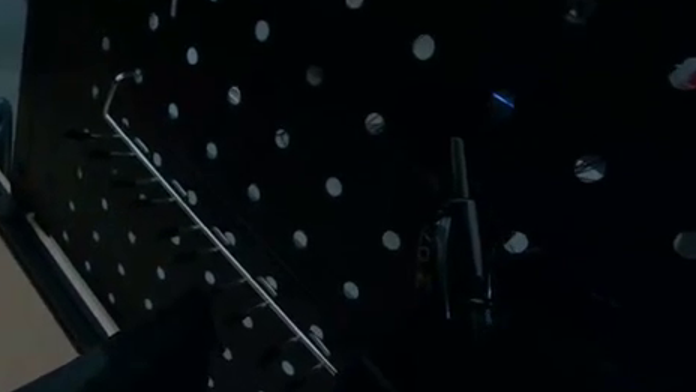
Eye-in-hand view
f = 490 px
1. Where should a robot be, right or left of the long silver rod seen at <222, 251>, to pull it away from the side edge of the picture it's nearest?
Right
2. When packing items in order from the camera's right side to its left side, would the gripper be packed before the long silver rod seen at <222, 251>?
Yes
